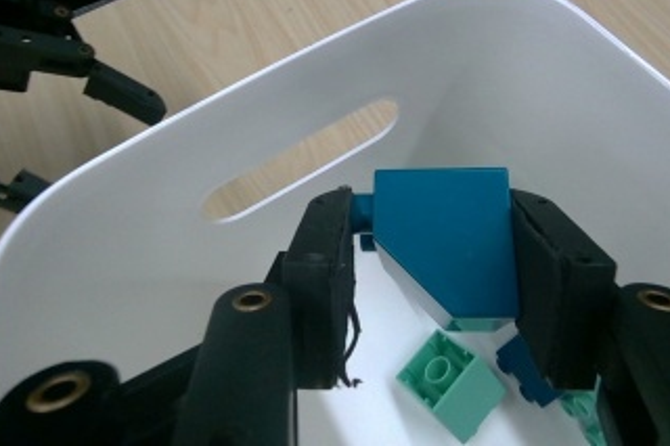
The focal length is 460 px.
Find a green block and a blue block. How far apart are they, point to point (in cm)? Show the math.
Green block: at (447, 375), depth ≈ 20.4 cm
Blue block: at (516, 357), depth ≈ 21.4 cm
Offset in the image plane ≈ 3.4 cm
Depth offset = 21.4 - 20.4 = 1.0 cm
Straight-line distance = √(offset in the image plane² + depth offset²) = √(3.4² + 1.0²) = 3.5 cm
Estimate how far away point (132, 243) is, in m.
0.149
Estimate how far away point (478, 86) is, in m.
0.180
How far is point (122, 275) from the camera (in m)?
0.151
